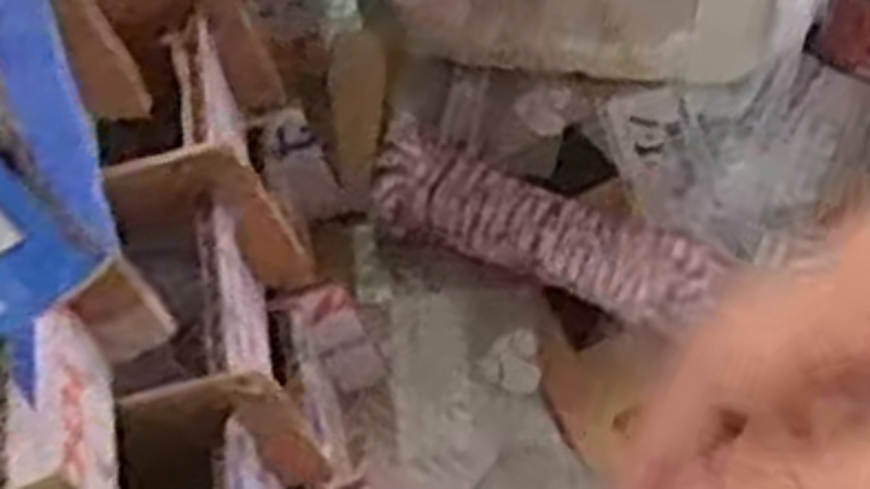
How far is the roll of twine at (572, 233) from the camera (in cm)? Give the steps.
Opposite edges: (377, 172), (711, 306)
True span ≈ 12.8 cm
Span in the image = √((711 - 377)² + (306 - 172)²) = 360 px
Focal length ≈ 1570 px
Distance = focal length · true span / span in the image = 1570 · 12.8 / 360 = 55.8 cm
